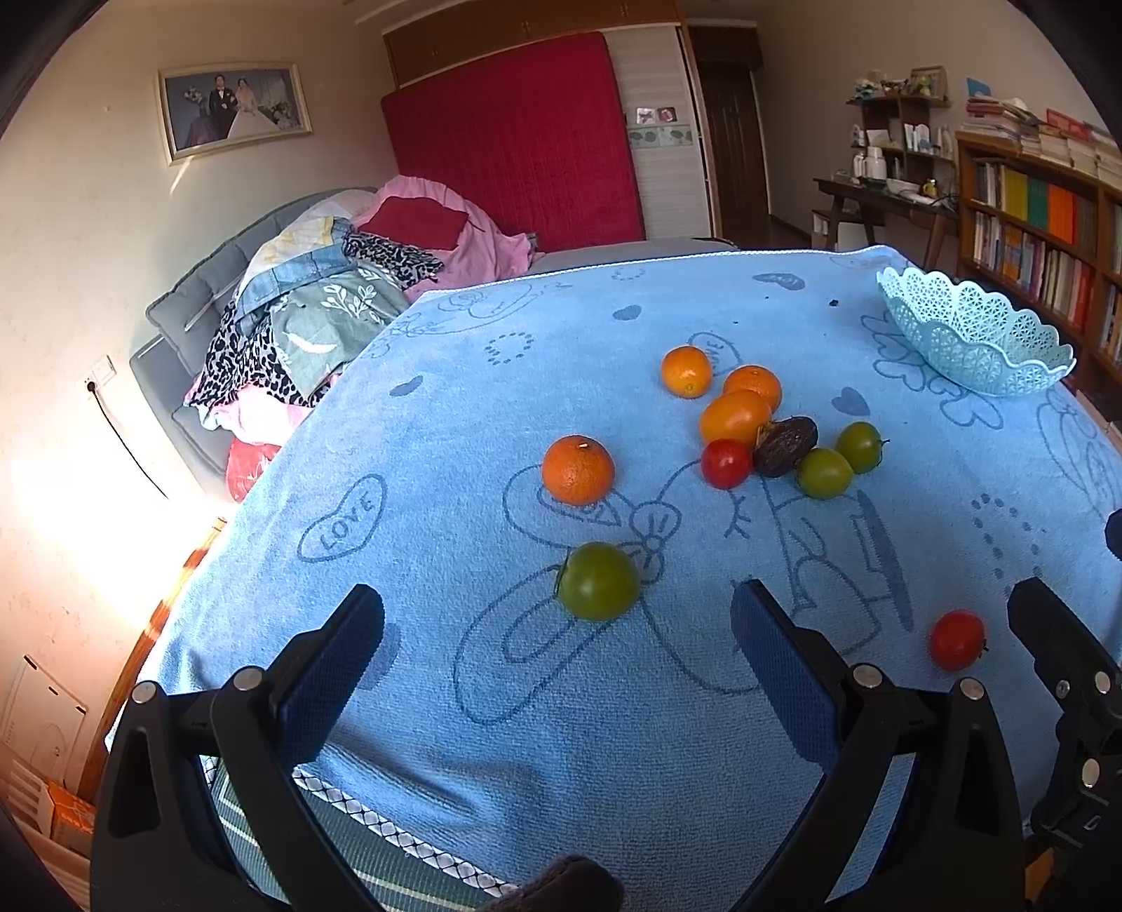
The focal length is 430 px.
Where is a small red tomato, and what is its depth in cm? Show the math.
Pixel: (726, 460)
Edges: (726, 438), (726, 489)
Span in pixels = 489 - 438 = 51 px
Physical span ~ 2.7 cm
Distance from the camera = focal length * physical span / span in pixels = 430 * 2.7 / 51 = 22.8 cm
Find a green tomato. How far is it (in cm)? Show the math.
Pixel: (597, 581)
Edges: (569, 611), (625, 554)
Span in pixels = sqrt((625 - 569)**2 + (611 - 554)**2) = 80 px
Physical span ~ 3.3 cm
Distance from the camera = focal length * physical span / span in pixels = 430 * 3.3 / 80 = 17.7 cm
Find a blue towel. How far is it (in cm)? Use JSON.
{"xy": [516, 732], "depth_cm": 14.6}
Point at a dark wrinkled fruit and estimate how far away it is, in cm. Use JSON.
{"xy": [789, 438], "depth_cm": 20.2}
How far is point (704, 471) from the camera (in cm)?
22.6
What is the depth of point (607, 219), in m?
2.748
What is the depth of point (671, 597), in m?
0.184
